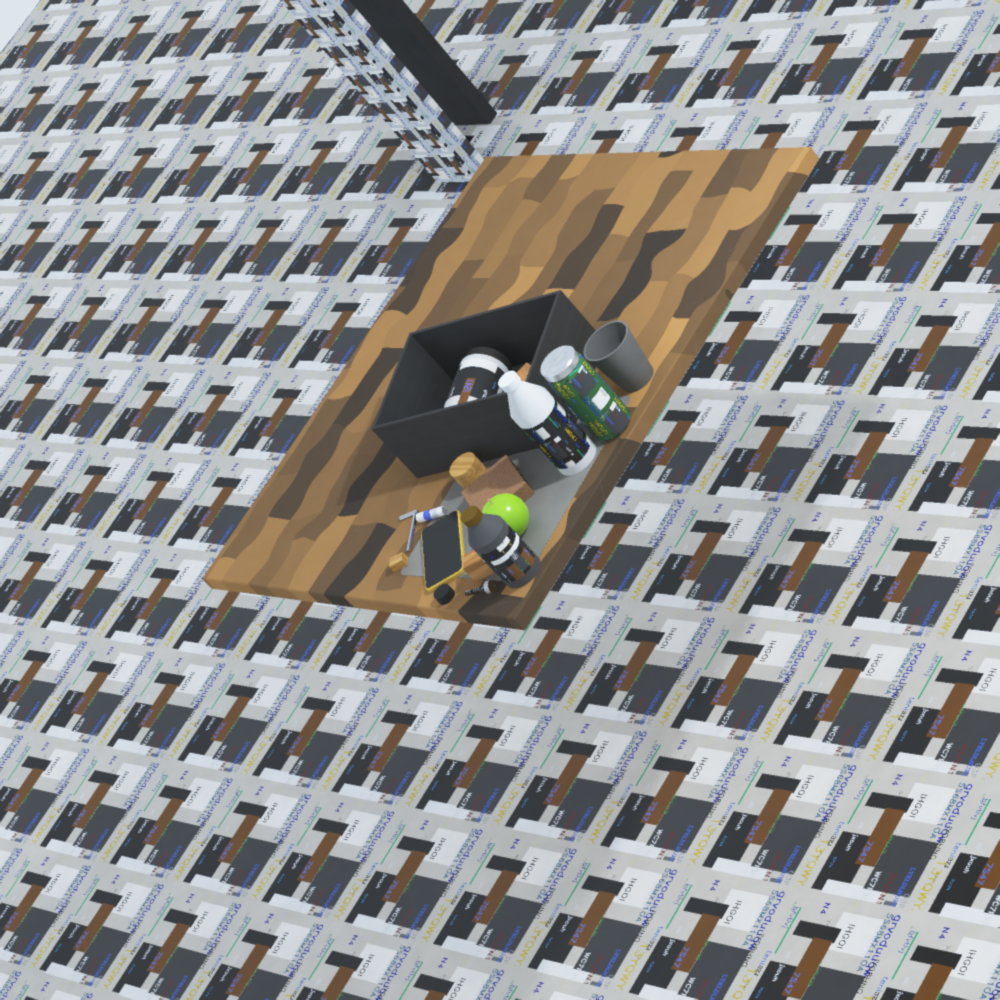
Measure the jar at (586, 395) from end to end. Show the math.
Actual span ≈ 15.9 cm
Edge pixels: (550, 353), (620, 433)
Span in pixels = √((620 − 550)² + (433 − 353)²) = 106 px
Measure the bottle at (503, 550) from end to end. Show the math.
Actual span ≈ 14.4 cm
Edge pixels: (465, 509), (530, 579)
Span in pixels = √((530 − 465)² + (579 − 509)²) = 96 px
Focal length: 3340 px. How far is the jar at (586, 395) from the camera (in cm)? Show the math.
Distance from the camera = focal length × actual span / span in pixels = 3340 × 15.9 / 106 = 501.0 cm
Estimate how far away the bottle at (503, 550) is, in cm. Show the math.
Distance from the camera = focal length × actual span / span in pixels = 3340 × 14.4 / 96 = 501.0 cm
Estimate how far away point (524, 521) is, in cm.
485.4
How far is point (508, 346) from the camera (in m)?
5.146
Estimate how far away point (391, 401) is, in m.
5.122
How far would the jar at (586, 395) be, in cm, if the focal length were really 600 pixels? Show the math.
Distance from the camera = focal length × actual span / span in pixels = 600 × 15.9 / 106 = 90.0 cm
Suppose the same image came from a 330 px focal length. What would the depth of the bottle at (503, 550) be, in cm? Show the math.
Distance from the camera = focal length × actual span / span in pixels = 330 × 14.4 / 96 = 49.5 cm
